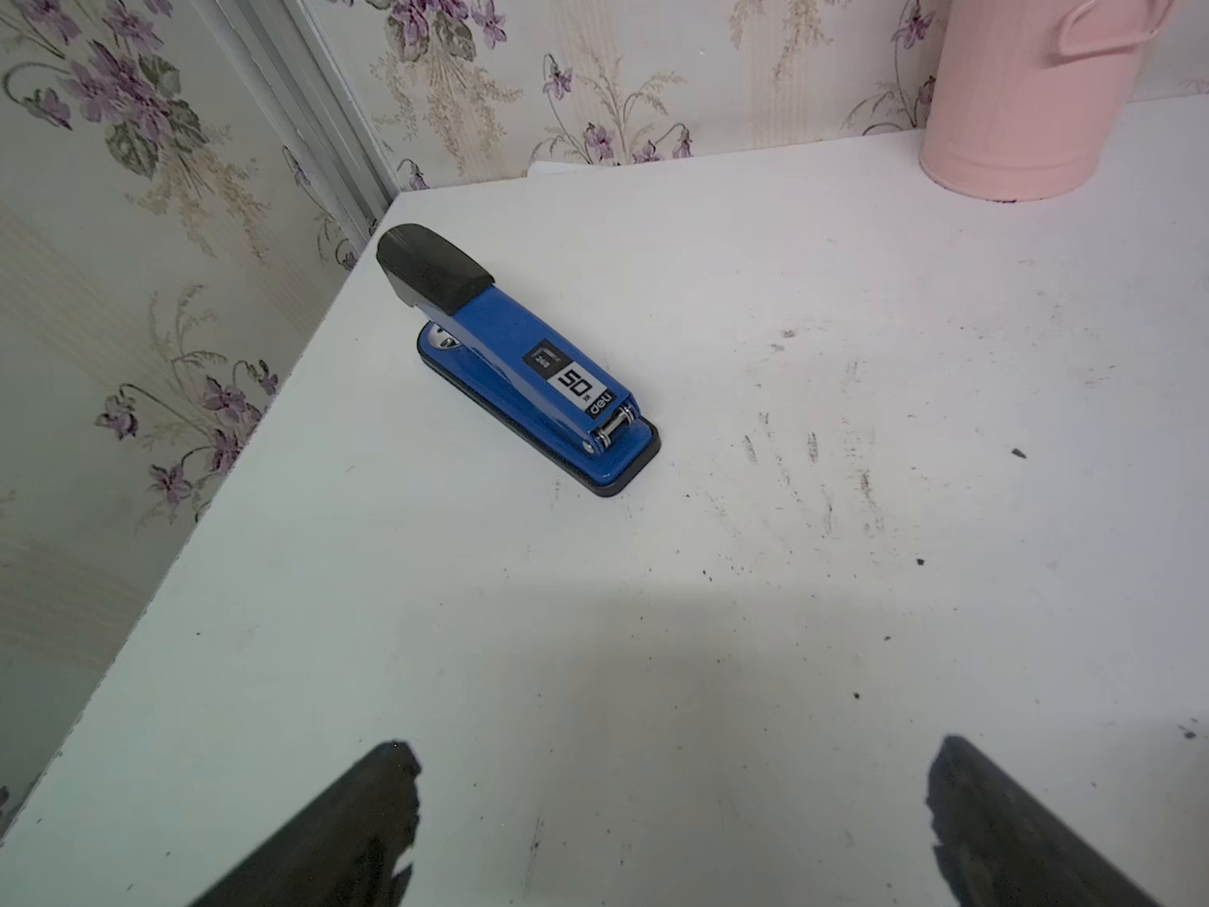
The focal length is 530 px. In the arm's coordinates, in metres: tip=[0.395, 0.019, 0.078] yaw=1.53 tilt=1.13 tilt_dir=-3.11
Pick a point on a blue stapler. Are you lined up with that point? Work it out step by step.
Blue stapler: pixel (496, 351)
Spot straight below the gripper: (709, 814)
Gap right in the image ~ -0.075 m
Gap up in the image ~ 0.143 m
Image right, in the arm's axes = (cos(yaw), sin(yaw)) = (cos(1.53), sin(1.53)) = (0.041, 0.999)
Image up, in the arm's axes = (-sin(yaw), cos(yaw)) = (-0.999, 0.041)
Move = gap right * image right + gap up * image up = -0.075 * (0.041, 0.999) + 0.143 * (-0.999, 0.041) = (-0.146, -0.069) m
New position = tip + move = (0.395, 0.019) + (-0.146, -0.069) = (0.249, -0.050) m
Length of the move = sqrt((-0.146)**2 + (-0.069)**2) = 0.161 m
Lined up (within 0.02 m)? 0.161 >= 0.02, so no
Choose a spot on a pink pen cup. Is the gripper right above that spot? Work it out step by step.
Pink pen cup: pixel (1040, 64)
Spot straight below the gripper: (709, 814)
Gap right in the image ~ 0.165 m
Gap up in the image ~ 0.258 m
Image right, in the arm's axes = (cos(yaw), sin(yaw)) = (cos(1.53), sin(1.53)) = (0.041, 0.999)
Image up, in the arm's axes = (-sin(yaw), cos(yaw)) = (-0.999, 0.041)
Move = gap right * image right + gap up * image up = 0.165 * (0.041, 0.999) + 0.258 * (-0.999, 0.041) = (-0.251, 0.175) m
New position = tip + move = (0.395, 0.019) + (-0.251, 0.175) = (0.144, 0.194) m
Length of the move = sqrt((-0.251)**2 + 0.175**2) = 0.306 m
Lined up (within 0.02 m)? 0.306 >= 0.02, so no
